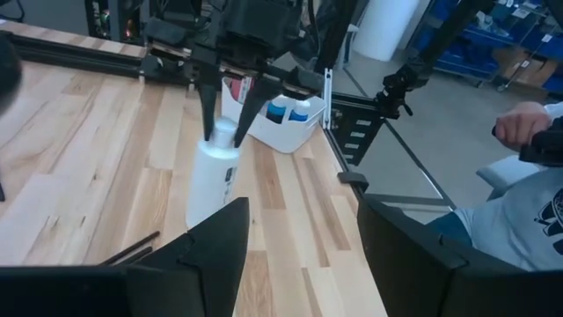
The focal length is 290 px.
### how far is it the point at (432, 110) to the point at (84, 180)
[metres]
3.93 m.

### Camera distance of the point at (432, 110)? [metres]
3.60 m.

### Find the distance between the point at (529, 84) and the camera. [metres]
4.78 m.

